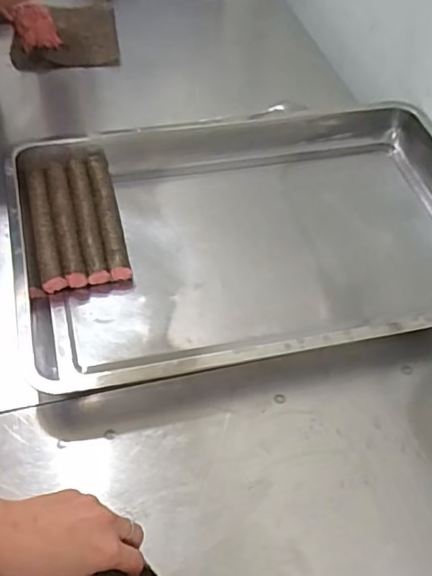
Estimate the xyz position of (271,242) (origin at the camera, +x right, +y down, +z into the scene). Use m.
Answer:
(0.069, -0.053, 0.712)

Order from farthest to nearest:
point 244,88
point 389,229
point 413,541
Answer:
point 244,88 → point 389,229 → point 413,541

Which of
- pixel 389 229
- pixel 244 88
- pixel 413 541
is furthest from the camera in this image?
pixel 244 88

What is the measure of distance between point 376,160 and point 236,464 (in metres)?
0.51

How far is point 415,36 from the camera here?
857 mm

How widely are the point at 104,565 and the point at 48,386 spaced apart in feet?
0.61

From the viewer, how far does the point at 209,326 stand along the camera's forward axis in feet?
2.06

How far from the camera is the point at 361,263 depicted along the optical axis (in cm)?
69.7

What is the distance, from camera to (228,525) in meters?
0.48

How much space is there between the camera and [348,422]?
0.55 meters

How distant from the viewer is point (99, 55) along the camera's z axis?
3.145ft

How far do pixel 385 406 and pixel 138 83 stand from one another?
669 millimetres

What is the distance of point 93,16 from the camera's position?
1.02 metres

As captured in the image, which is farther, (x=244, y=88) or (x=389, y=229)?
(x=244, y=88)

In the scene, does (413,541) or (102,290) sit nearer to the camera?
(413,541)

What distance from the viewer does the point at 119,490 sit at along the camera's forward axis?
1.606ft

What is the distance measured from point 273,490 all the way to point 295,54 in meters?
0.76

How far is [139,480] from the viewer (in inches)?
19.56

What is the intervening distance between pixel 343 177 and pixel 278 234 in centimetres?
14.0

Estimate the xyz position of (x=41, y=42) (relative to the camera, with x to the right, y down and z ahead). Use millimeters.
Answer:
(-290, -397, 958)

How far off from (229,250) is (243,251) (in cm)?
1.8

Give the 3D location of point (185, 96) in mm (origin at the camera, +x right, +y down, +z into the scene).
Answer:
(-54, -313, 970)
